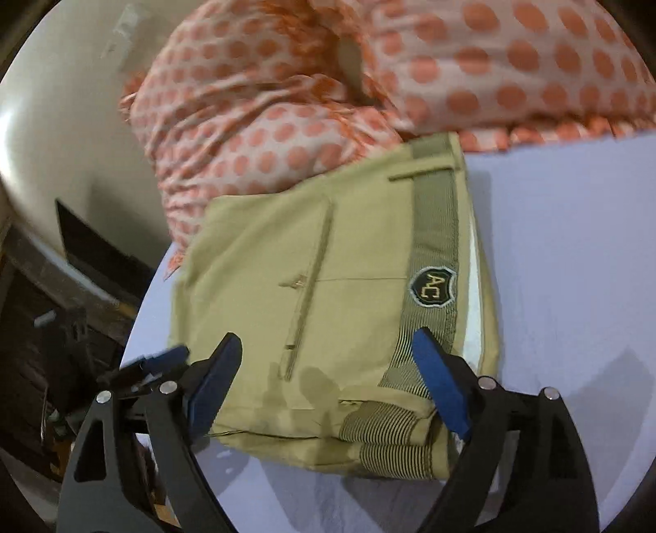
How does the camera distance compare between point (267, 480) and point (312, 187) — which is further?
point (312, 187)

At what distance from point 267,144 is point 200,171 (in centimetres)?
13.6

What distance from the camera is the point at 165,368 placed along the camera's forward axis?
0.671 ft

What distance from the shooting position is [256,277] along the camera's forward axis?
217 mm

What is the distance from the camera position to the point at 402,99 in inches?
7.45

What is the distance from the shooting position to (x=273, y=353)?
0.16 m

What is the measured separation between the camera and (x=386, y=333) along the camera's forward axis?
0.12 meters

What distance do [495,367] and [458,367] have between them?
1.12 inches

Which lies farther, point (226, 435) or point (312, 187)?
point (312, 187)

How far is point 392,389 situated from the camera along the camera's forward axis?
9.9 centimetres

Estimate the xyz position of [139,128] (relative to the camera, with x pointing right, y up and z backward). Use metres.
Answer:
(-0.392, 0.287, -0.352)

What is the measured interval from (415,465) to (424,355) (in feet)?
0.15

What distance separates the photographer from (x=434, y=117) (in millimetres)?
179

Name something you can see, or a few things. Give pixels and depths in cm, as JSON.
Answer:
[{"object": "pants", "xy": [349, 287], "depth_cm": 14.9}]

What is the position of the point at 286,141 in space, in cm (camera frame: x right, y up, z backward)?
(-5.1, 15.2, -27.6)

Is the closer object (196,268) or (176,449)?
(176,449)

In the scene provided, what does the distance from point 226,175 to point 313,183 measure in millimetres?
175

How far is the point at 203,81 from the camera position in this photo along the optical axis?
10.41 inches
